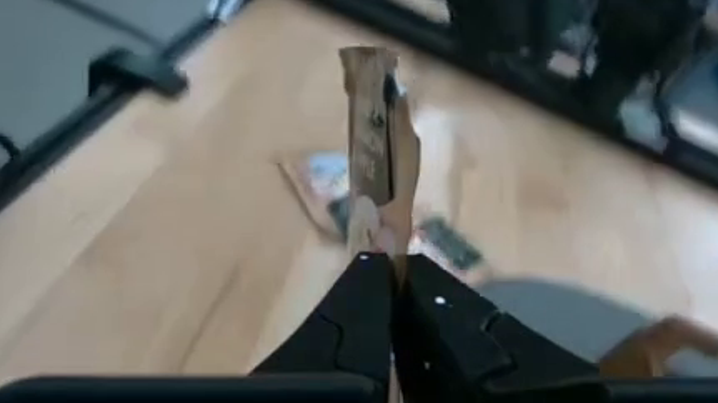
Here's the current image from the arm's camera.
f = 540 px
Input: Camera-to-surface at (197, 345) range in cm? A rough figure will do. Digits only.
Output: 24
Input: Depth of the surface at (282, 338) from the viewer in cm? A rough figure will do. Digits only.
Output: 26
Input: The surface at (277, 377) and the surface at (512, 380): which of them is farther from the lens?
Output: surface at (512, 380)
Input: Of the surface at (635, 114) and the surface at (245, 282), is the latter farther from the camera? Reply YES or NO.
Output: NO.
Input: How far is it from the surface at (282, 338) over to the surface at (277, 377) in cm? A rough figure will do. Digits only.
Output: 23
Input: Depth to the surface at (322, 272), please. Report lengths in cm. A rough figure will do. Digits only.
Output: 30
